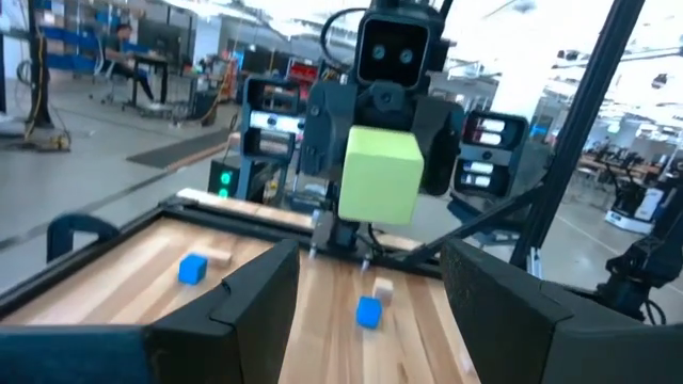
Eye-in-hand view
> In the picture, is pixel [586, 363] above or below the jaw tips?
In the picture, pixel [586, 363] is below the jaw tips.
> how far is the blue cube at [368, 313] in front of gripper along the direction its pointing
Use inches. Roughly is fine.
The blue cube at [368, 313] is 13 inches ahead.
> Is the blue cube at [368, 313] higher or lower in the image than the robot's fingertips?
In the image, the blue cube at [368, 313] appears lower than the robot's fingertips.
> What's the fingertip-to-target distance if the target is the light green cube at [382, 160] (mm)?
39 millimetres.
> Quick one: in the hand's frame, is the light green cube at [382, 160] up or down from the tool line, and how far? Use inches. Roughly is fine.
The gripper should go 1 inch up.
